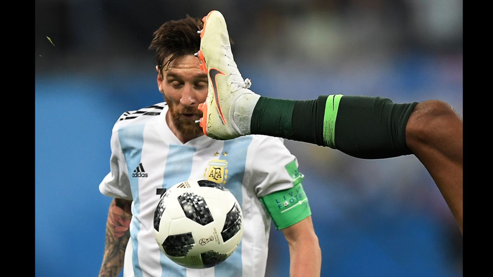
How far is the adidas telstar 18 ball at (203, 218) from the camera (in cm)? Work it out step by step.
Endpoints: (153, 224), (242, 224)
True span: about 21.1 cm
Span in pixels = 242 - 153 = 89 px
Focal length: about 5260 px
Depth = focal length * true span / span in pixels = 5260 * 21.1 / 89 = 1247.0 cm
